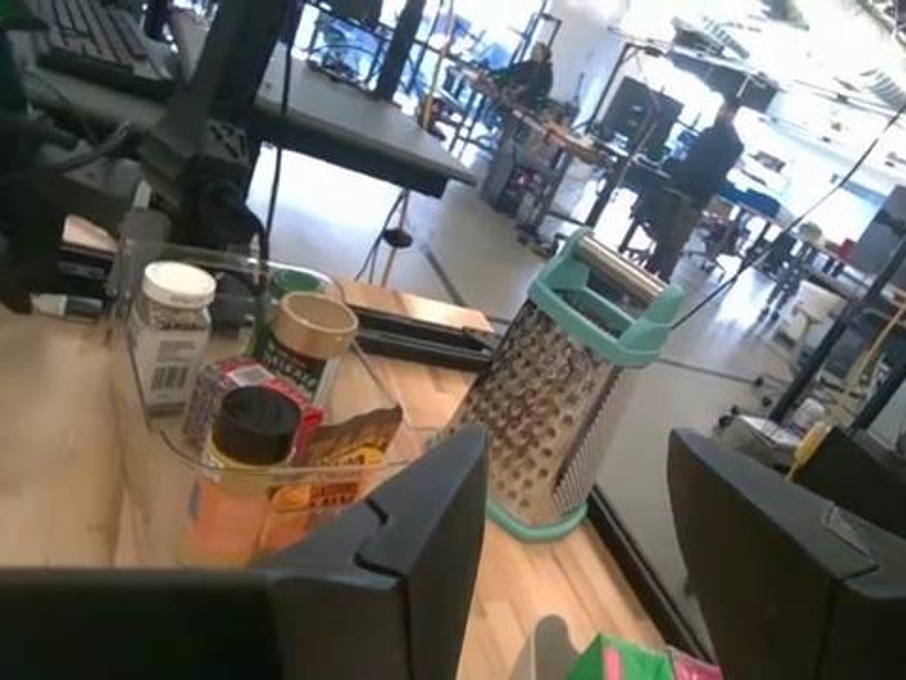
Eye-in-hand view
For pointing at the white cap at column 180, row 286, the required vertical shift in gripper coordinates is down.
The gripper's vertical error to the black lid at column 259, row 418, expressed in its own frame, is 10 centimetres down.
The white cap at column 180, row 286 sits 41 centimetres from the gripper's fingertips.
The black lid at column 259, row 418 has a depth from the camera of 34 centimetres.
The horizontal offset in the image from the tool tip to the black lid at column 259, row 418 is 16 centimetres to the left.
